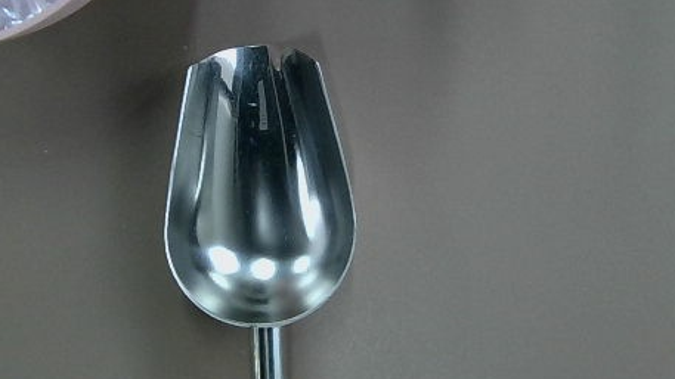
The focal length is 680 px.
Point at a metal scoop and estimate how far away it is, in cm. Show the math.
Location: (259, 207)
Edges: (177, 280), (340, 280)
Apparent span = 340 - 177 = 163 px
Actual span ≈ 8.1 cm
Depth = focal length * actual span / apparent span = 680 * 8.1 / 163 = 33.8 cm
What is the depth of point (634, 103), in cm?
37.0
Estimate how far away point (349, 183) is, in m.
0.350
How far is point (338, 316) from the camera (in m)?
0.388
